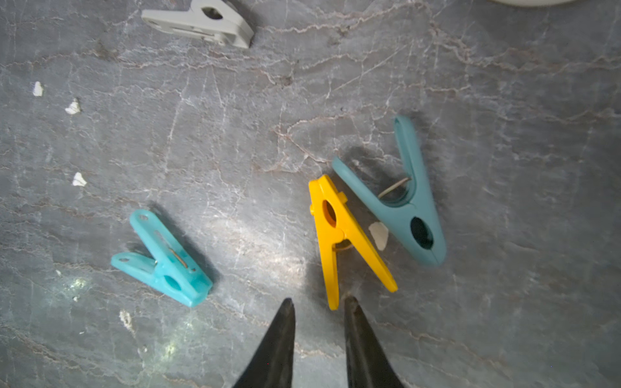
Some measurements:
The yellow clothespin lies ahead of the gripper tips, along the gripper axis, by 0.5 inches.
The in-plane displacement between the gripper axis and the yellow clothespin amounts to 0.4 inches right and 1.3 inches up.
